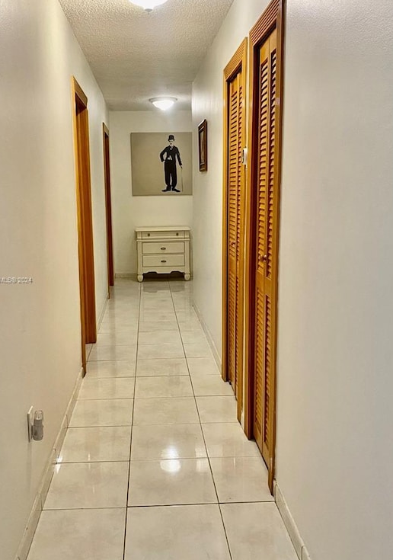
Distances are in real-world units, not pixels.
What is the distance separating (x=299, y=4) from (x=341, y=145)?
2.24 ft

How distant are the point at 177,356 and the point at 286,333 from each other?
90.1 inches

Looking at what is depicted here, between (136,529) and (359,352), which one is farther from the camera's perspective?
(136,529)

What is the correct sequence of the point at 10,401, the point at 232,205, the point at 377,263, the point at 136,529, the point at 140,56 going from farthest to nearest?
1. the point at 140,56
2. the point at 232,205
3. the point at 136,529
4. the point at 10,401
5. the point at 377,263

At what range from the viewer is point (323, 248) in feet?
5.25

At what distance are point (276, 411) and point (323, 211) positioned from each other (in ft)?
3.30

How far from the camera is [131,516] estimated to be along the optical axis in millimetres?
2190

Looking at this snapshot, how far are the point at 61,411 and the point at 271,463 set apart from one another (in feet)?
3.78

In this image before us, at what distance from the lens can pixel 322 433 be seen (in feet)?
5.40

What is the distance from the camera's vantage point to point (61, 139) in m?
3.02

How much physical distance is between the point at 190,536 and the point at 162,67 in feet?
12.8

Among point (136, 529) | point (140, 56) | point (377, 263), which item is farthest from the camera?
point (140, 56)

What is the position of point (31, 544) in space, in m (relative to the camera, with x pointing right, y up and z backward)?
(-0.62, -0.99, -2.01)

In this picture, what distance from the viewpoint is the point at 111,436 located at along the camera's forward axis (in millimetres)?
2893

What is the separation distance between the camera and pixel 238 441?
9.28ft

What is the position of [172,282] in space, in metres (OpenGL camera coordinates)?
(-0.34, -0.03, -7.67)

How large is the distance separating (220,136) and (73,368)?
183 centimetres

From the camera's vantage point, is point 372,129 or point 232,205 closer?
point 372,129

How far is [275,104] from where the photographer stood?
217 centimetres

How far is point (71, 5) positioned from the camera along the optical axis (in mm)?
3102

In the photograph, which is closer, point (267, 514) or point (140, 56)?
point (267, 514)

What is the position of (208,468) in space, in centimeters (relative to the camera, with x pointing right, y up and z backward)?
(6, -89, -256)

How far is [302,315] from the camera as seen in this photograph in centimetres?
184
